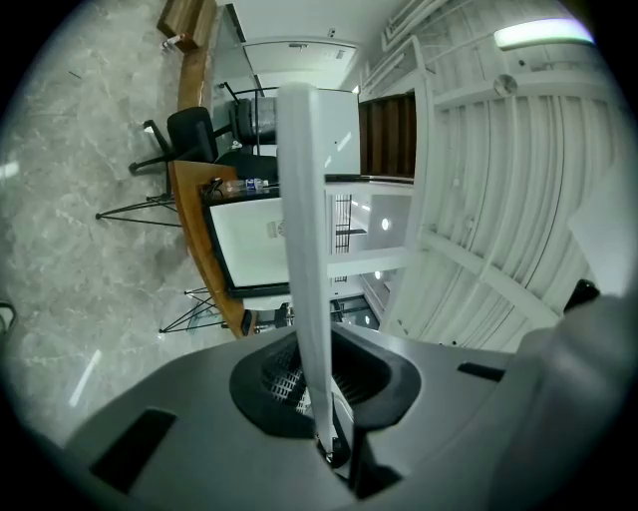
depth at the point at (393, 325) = 2.7 m.
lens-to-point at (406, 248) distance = 2.0 m.
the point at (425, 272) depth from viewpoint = 1.9 m.
